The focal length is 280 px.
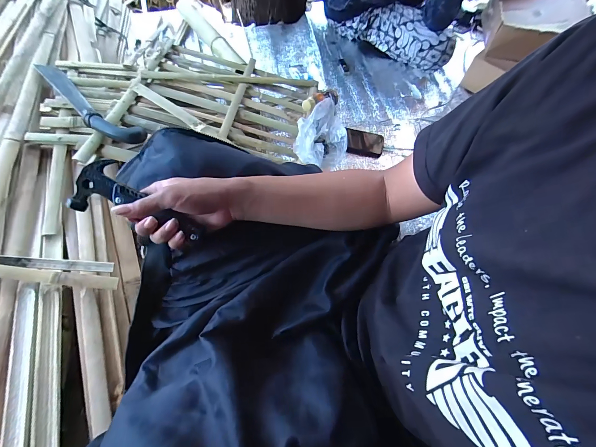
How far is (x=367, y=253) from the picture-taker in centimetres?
41.8

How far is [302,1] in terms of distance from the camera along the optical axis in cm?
120.6

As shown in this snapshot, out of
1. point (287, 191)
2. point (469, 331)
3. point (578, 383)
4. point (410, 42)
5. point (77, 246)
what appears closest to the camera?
point (578, 383)

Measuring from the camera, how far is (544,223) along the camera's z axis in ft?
0.656

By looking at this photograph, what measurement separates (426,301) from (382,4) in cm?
109.2

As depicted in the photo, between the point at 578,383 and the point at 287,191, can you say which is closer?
the point at 578,383

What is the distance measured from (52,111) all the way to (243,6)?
2.660ft

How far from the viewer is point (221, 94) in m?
0.801

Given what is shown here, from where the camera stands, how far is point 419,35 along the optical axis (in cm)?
95.0

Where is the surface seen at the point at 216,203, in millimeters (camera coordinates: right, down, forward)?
(-99, -24, 344)

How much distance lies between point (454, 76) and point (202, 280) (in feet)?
4.397

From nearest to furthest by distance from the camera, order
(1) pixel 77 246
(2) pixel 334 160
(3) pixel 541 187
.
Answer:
(3) pixel 541 187, (1) pixel 77 246, (2) pixel 334 160

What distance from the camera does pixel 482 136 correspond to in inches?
10.43

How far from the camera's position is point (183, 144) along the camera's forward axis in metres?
0.414

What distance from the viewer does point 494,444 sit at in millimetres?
193

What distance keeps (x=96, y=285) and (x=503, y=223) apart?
0.612m

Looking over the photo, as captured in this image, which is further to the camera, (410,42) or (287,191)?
(410,42)

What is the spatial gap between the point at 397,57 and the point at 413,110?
0.258 m

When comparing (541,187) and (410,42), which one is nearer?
(541,187)

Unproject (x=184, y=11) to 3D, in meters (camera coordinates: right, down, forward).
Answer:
(-0.431, -0.804, 1.079)

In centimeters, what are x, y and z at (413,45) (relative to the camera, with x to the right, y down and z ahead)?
(39.5, -60.5, 96.7)

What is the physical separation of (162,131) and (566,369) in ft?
1.628

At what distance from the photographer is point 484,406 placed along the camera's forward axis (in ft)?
0.651
